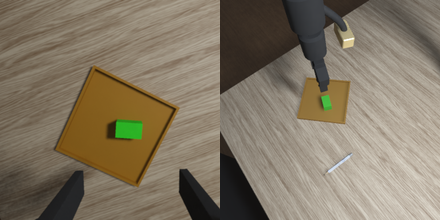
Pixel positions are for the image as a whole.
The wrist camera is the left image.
How far do I shift left or right to line up with the tray (millimetres)?
left by 55 mm
How far must I push the gripper forward so the fingertips line up with the tray (millimetres)?
about 165 mm
how much do we translate the arm in the plane perpendicular to the gripper's axis to target the block
(in millimetres)
left by 3 mm, up by 8 mm
Along the approach vector, what's the offset from the TCP to the block (millimetres)?
about 140 mm
in gripper frame, up/down to the tray (millimetres)?
up by 12 mm
